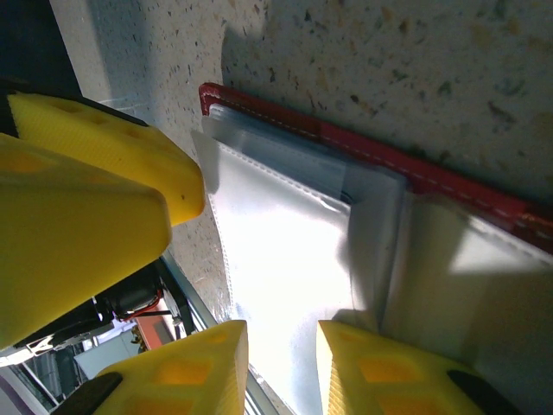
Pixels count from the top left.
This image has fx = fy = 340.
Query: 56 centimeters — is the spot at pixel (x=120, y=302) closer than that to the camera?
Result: yes
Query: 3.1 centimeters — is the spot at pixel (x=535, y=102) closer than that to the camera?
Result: no
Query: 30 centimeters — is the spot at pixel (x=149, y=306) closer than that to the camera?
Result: no
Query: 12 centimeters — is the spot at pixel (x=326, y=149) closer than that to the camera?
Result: yes
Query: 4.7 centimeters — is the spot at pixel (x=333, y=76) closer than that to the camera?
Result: no
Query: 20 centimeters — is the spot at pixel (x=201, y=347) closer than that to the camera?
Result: yes
